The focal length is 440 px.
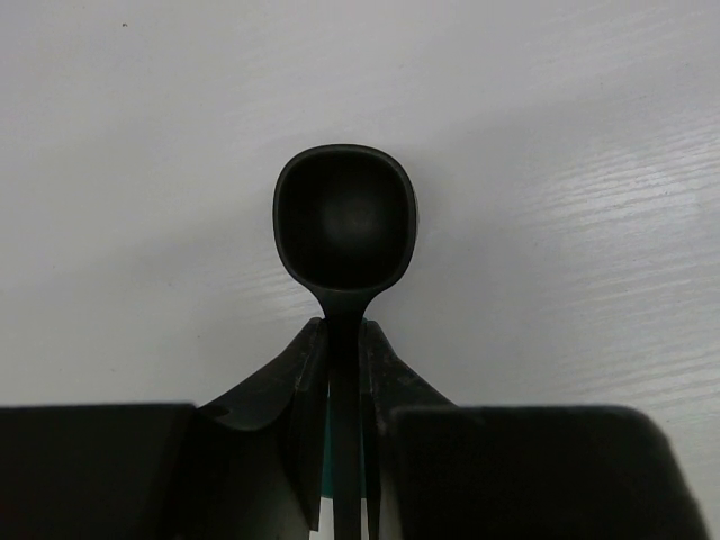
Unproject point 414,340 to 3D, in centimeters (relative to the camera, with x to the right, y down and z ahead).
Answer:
(1.9, 2.3, 16.1)

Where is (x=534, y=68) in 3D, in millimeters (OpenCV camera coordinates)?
(56, -68, 142)

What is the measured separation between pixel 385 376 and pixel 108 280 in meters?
0.142

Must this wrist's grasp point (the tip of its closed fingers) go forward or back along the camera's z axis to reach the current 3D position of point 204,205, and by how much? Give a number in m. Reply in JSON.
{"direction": "forward", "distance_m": 0.019}

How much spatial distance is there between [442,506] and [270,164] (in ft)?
0.490

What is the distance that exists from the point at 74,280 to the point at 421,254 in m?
0.145

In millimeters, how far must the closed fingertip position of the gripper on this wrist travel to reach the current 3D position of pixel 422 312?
29

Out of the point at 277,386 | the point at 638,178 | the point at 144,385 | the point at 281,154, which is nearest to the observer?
the point at 277,386

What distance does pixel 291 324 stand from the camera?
6.63 inches

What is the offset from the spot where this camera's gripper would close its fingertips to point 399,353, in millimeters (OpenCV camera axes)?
(19, 12, 13)

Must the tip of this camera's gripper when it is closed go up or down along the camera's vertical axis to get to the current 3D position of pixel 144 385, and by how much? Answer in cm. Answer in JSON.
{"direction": "down", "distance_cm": 3.0}

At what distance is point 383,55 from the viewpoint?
0.491 ft

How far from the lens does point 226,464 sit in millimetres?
48

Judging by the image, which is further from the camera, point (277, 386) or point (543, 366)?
point (543, 366)

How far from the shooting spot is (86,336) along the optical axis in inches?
7.31

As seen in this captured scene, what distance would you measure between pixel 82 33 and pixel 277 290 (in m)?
0.125

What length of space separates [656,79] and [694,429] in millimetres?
116

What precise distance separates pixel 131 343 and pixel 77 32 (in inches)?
4.89

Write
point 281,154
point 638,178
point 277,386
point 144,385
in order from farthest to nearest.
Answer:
1. point 144,385
2. point 281,154
3. point 638,178
4. point 277,386

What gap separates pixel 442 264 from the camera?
0.155 meters

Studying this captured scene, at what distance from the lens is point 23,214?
0.184m

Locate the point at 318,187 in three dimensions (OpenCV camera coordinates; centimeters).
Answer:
(-1.4, -2.8, 13.9)

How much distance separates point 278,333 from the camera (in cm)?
17.0

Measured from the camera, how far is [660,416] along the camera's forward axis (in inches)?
5.85

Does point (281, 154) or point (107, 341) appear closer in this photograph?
point (281, 154)

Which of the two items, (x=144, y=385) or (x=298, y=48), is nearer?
(x=298, y=48)

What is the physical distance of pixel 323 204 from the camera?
143mm
